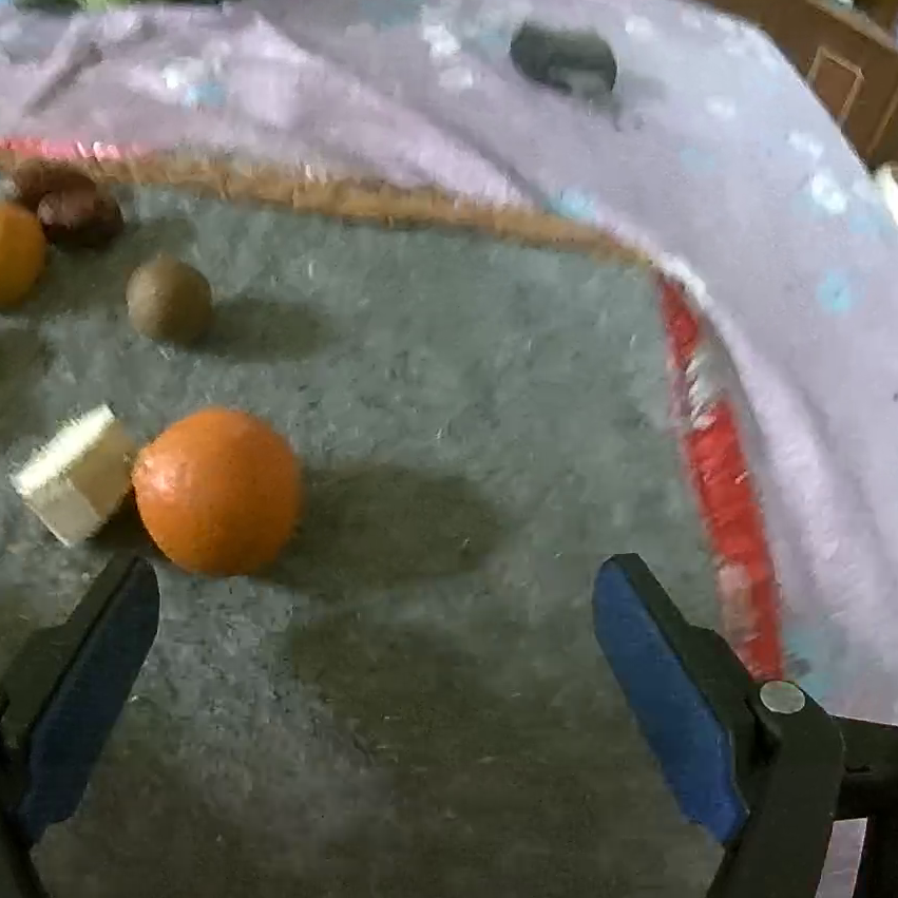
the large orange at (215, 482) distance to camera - 0.118 metres
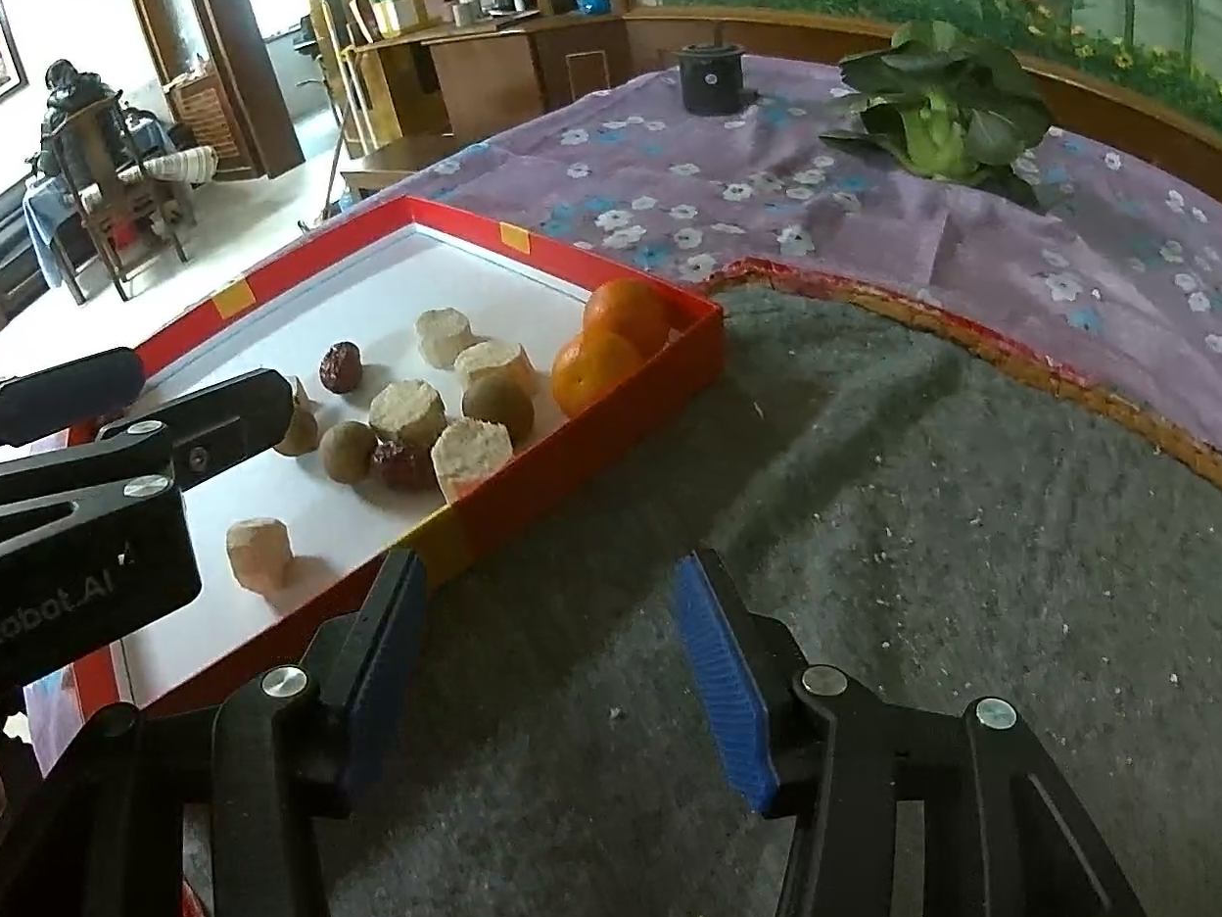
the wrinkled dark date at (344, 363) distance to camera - 0.255 metres
